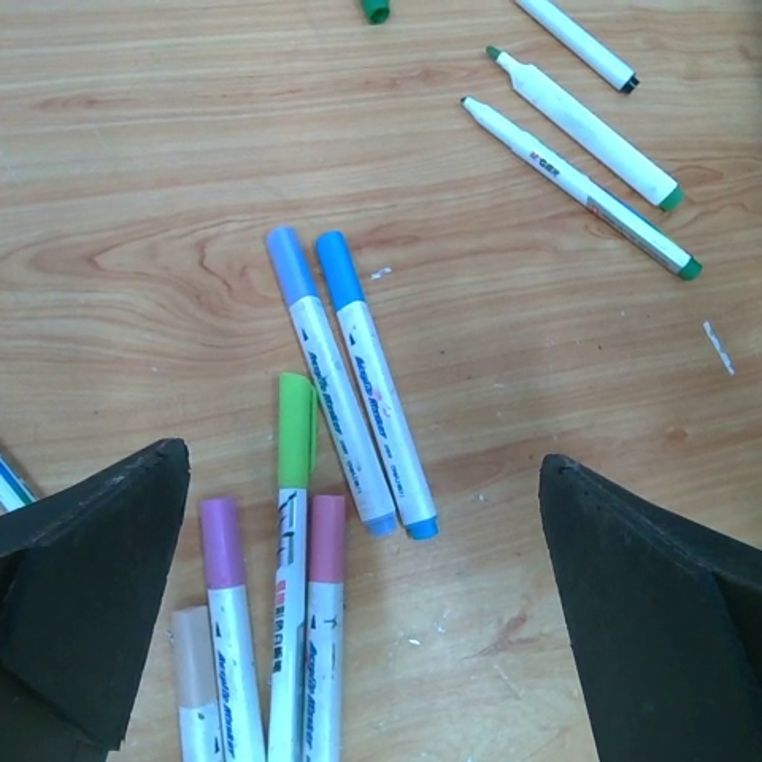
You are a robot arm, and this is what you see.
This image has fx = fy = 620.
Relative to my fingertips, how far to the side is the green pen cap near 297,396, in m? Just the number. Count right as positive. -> -0.025
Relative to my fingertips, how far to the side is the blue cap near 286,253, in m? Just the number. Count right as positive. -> -0.032
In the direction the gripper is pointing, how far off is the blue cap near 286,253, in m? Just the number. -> 0.110
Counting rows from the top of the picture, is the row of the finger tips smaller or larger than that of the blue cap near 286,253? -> larger
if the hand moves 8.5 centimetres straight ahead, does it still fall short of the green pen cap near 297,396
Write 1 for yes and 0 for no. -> 0
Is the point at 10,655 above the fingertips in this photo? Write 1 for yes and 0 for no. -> 0
